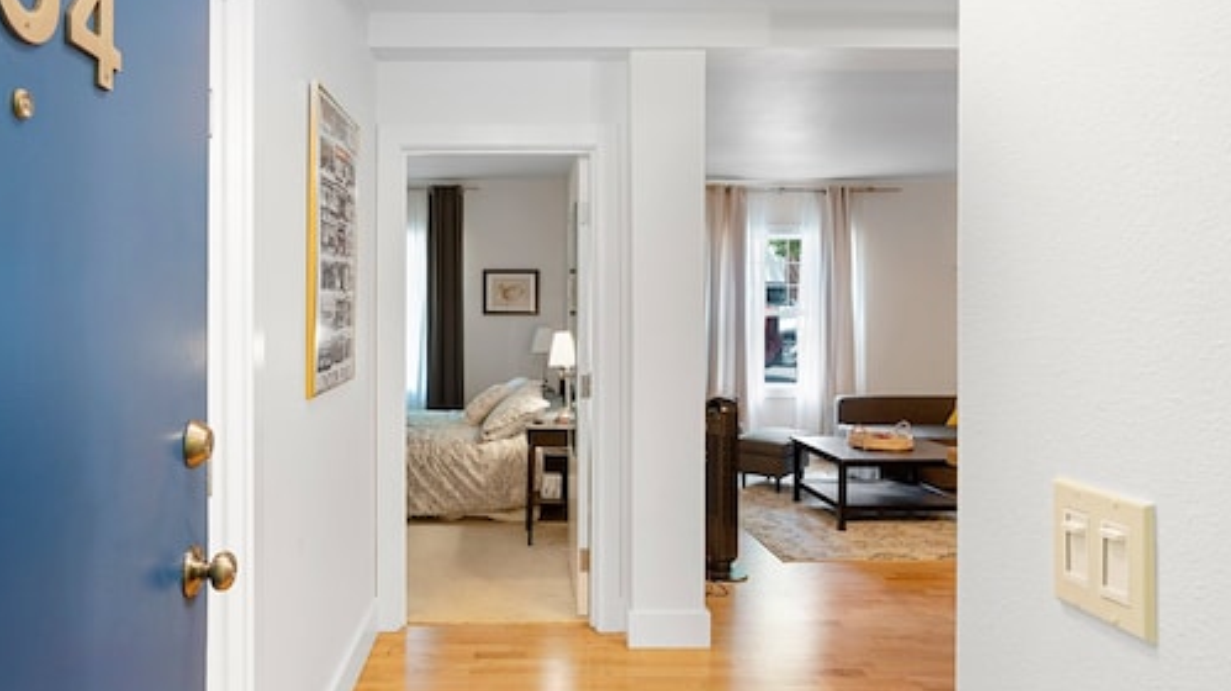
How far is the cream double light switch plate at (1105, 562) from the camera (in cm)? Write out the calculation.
Edges: (1055, 482), (1153, 645)
Actual size ≈ 15.4 cm
Size in pixels = √((1153 - 1055)² + (645 - 482)²) = 190 px
Focal length ≈ 890 px
Distance = focal length · actual size / size in pixels = 890 · 15.4 / 190 = 72.1 cm
